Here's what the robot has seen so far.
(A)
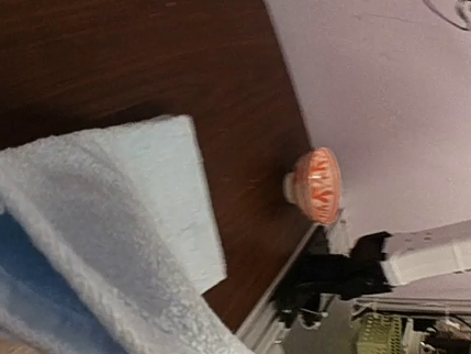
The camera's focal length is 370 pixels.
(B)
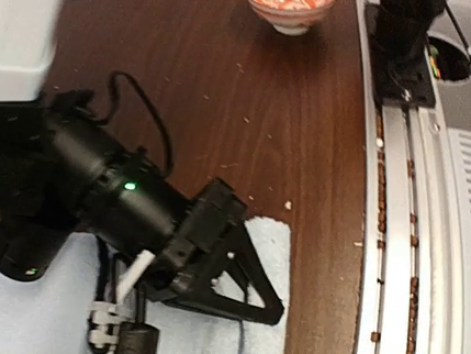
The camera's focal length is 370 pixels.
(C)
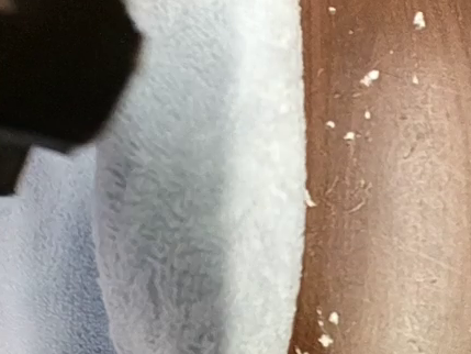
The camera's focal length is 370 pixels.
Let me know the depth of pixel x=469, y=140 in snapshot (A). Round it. The camera is 55cm from pixel x=469, y=140 in snapshot (A).
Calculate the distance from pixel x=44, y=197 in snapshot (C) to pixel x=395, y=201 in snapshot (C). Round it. That's roughly 12cm.
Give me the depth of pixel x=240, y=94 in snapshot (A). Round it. Somewhere near 48cm.
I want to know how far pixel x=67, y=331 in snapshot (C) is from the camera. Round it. It's about 11cm away.
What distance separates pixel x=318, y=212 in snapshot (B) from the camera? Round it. It's 31cm away.
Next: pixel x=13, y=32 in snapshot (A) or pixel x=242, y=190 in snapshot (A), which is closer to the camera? I'd say pixel x=13, y=32 in snapshot (A).
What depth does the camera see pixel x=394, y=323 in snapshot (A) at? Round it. Somewhere near 74cm.
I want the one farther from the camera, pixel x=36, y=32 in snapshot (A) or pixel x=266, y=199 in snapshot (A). Pixel x=266, y=199 in snapshot (A), it's more distant.
